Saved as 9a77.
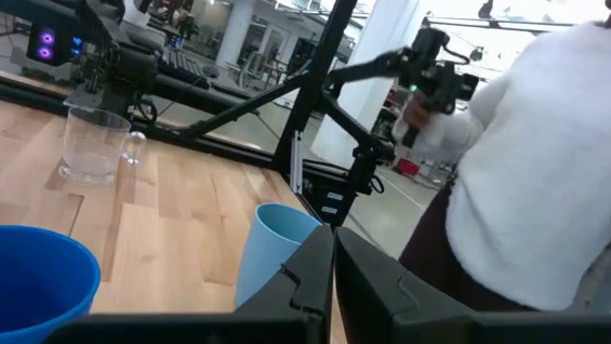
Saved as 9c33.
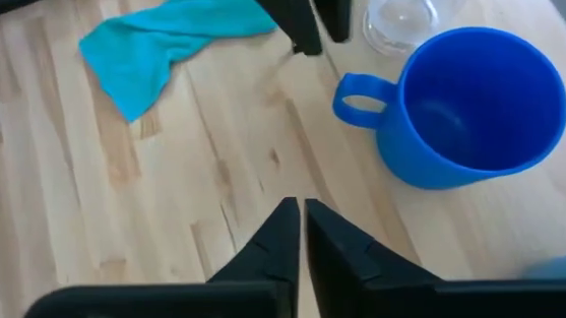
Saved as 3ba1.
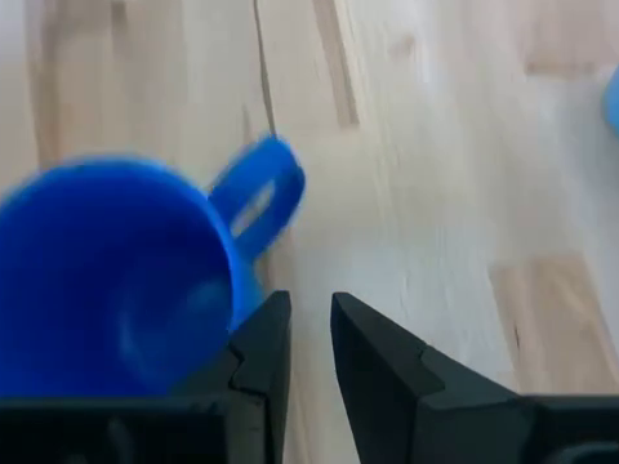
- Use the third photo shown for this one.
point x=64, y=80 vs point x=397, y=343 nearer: point x=397, y=343
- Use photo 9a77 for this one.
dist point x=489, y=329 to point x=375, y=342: 3 centimeters
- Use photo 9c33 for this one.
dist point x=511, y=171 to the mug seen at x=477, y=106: 8 centimeters
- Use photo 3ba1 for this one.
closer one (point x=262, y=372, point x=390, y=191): point x=262, y=372
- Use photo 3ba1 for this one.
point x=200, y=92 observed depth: 22 centimeters
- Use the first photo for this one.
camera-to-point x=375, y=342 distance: 6 centimeters
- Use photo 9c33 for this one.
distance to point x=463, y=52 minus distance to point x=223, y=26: -25 centimeters
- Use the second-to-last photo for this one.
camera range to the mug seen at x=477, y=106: 23 centimeters
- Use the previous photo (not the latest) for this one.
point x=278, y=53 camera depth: 45 centimeters
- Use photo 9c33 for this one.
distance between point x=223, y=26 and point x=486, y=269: 41 centimeters
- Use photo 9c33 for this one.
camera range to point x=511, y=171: 17 centimeters
